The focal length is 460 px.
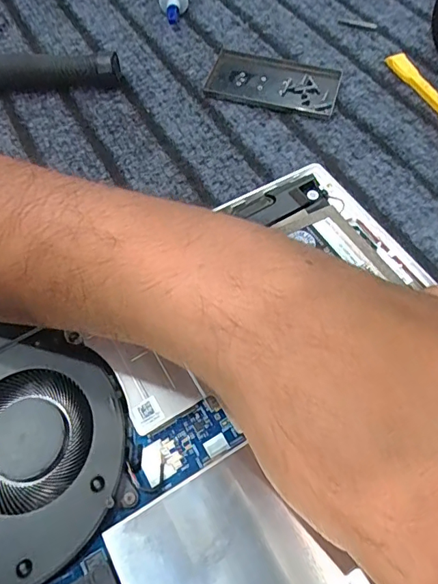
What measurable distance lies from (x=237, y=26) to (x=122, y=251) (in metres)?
0.27

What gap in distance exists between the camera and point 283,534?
6.05 inches

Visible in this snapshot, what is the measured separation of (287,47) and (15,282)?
258mm

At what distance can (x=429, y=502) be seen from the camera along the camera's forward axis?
0.10 m

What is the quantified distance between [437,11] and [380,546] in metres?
0.31

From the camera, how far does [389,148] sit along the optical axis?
10.25 inches

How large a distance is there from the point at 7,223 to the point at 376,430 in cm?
10.7

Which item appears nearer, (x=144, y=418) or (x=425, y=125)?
(x=144, y=418)

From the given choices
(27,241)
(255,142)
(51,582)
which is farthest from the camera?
(255,142)

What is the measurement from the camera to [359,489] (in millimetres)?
102

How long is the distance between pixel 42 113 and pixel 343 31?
21.1 centimetres

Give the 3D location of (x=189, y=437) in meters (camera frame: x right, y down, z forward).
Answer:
(-0.011, 0.053, 0.175)

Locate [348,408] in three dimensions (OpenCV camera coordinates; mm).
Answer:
(27, 24, 100)

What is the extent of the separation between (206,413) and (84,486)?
0.05 metres

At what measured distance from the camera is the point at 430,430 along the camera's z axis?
102 mm

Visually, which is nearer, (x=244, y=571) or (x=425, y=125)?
(x=244, y=571)

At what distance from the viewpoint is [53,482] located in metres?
0.16

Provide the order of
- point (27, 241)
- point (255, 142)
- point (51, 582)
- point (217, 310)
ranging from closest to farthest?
point (217, 310) < point (27, 241) < point (51, 582) < point (255, 142)

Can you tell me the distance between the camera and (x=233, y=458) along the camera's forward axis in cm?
16.5

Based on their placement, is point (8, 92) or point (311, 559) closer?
point (311, 559)

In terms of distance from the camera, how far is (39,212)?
12.4cm

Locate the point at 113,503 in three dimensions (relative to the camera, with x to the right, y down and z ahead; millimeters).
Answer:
(-36, 71, 159)

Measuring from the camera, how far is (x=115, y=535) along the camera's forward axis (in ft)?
0.51
